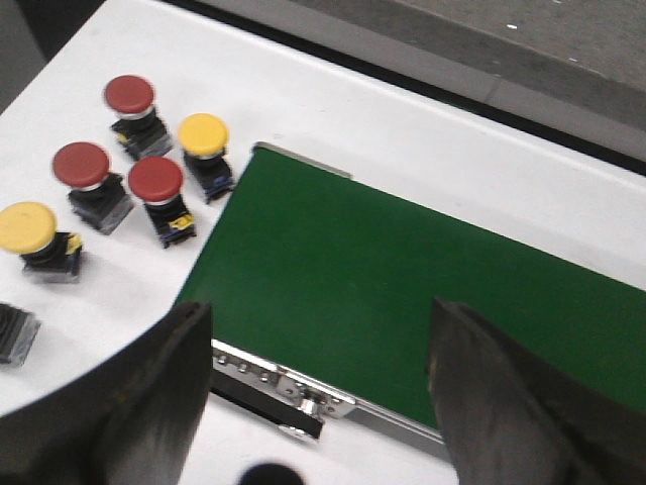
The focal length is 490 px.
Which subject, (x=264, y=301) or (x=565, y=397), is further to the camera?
(x=264, y=301)

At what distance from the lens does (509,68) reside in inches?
18.00

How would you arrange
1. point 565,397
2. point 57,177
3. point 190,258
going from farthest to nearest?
point 190,258, point 57,177, point 565,397

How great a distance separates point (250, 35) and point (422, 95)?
19.4cm

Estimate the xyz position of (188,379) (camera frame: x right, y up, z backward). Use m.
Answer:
(-0.027, -0.032, -0.100)

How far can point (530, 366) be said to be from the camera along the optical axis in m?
0.09

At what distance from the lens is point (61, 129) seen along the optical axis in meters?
0.45

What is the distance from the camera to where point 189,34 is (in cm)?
52.3

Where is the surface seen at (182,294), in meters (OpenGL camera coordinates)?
(-0.092, -0.048, -0.321)

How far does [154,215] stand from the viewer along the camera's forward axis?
371 millimetres

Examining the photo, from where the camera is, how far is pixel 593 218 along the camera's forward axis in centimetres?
47.3

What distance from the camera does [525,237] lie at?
451 mm

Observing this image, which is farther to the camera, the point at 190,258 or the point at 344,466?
the point at 190,258

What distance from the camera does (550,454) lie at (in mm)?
69

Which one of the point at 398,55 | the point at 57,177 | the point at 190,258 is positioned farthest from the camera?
the point at 398,55

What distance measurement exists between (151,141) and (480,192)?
301mm

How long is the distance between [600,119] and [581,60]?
7.0cm

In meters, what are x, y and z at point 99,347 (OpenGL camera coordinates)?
(-0.162, -0.092, -0.361)

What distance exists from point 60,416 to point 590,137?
0.54m

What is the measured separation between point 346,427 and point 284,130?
0.877ft

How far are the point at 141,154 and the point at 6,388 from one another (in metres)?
0.20

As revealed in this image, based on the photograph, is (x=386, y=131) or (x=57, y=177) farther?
(x=386, y=131)

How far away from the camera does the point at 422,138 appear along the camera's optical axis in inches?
19.37
